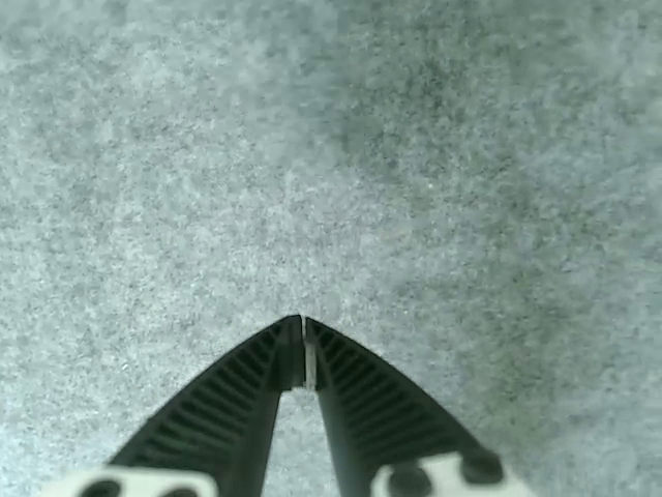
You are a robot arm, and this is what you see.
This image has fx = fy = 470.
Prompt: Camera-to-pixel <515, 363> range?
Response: I'd say 20.9cm.

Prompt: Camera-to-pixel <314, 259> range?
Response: I'd say 18.6cm.

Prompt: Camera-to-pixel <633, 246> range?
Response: I'd say 18.7cm.

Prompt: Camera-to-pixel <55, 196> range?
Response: I'd say 17.1cm.

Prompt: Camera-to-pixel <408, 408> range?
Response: I'd say 9.4cm.

